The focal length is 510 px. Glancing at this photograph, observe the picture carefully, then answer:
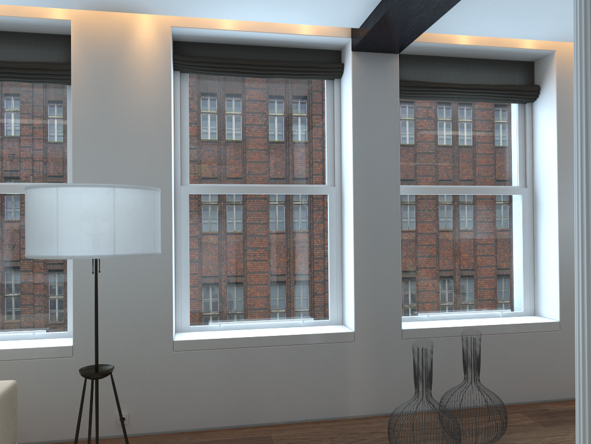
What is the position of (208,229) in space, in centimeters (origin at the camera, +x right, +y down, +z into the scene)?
(-71, 6, 417)

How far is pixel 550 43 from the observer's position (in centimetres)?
440

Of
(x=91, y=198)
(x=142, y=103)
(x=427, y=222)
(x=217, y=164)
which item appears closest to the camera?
(x=91, y=198)

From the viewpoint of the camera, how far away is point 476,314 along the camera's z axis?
4597mm

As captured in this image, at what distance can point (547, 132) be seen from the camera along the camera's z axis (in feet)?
14.8

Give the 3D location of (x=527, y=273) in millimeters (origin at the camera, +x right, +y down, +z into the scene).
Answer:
(2132, 474, 4697)

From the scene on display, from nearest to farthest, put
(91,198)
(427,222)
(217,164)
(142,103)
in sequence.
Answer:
(91,198) < (142,103) < (217,164) < (427,222)

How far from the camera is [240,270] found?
4.21 m

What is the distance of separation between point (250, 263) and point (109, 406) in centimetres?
148

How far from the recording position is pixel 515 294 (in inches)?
184

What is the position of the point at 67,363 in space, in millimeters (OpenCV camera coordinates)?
(-1618, 1003, 3637)

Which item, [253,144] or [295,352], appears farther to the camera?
[253,144]

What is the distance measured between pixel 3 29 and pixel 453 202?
12.7 ft

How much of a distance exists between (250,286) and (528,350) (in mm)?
2407

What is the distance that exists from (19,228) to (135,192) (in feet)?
5.92

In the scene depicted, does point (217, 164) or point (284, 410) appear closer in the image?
point (284, 410)

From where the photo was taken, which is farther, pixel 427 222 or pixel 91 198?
pixel 427 222

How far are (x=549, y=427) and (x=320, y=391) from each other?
1.71 m

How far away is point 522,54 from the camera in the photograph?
14.7 ft

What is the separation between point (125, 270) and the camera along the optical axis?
3.72 meters

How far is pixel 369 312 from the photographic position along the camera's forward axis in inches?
160

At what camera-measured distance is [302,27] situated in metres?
3.99

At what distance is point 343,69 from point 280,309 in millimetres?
2064
